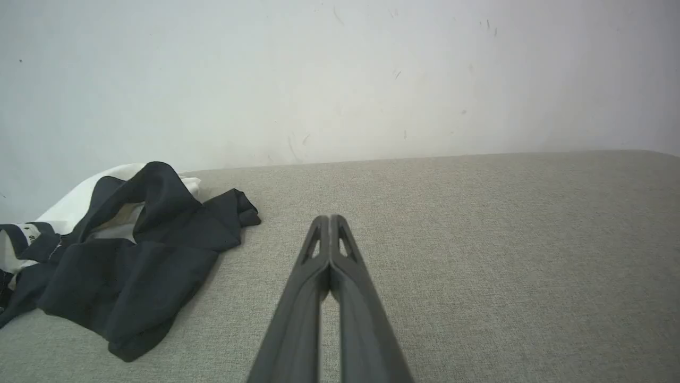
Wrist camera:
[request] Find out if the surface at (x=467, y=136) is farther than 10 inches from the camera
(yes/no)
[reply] Yes
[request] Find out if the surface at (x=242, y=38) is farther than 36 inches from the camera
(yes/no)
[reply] No
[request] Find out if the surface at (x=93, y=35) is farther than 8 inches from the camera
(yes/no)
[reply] Yes
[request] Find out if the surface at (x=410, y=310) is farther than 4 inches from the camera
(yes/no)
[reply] Yes
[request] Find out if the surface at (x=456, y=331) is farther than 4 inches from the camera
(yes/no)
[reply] Yes
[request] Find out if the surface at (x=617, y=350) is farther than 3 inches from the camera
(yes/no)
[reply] Yes
